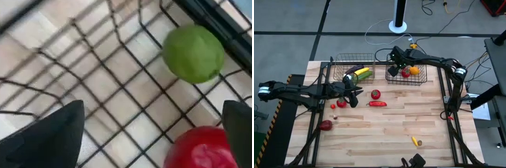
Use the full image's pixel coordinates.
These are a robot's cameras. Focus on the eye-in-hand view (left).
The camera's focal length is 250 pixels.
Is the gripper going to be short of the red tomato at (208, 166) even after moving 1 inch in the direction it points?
Yes.
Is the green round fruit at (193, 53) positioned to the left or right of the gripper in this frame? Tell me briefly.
Right, that's it.
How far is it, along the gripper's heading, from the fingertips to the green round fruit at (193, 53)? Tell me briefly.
The green round fruit at (193, 53): 3.6 inches.
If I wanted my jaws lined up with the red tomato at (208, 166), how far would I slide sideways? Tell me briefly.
About 1.5 inches to the right.
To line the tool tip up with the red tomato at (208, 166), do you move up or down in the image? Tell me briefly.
Needs to go down.
